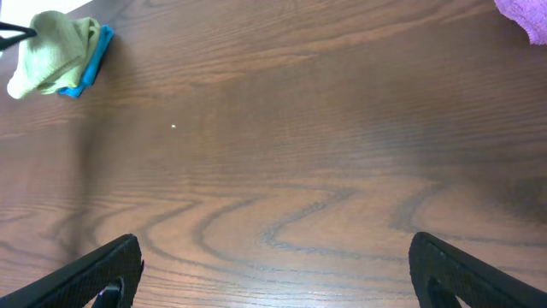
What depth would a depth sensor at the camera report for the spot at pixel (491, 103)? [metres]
0.263
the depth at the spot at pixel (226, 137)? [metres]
0.381
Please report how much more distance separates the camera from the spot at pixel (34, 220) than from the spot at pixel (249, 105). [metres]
0.120
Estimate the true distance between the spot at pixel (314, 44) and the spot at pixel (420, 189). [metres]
0.223
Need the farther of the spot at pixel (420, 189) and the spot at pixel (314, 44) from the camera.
spot at pixel (314, 44)
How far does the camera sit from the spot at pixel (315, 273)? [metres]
0.281
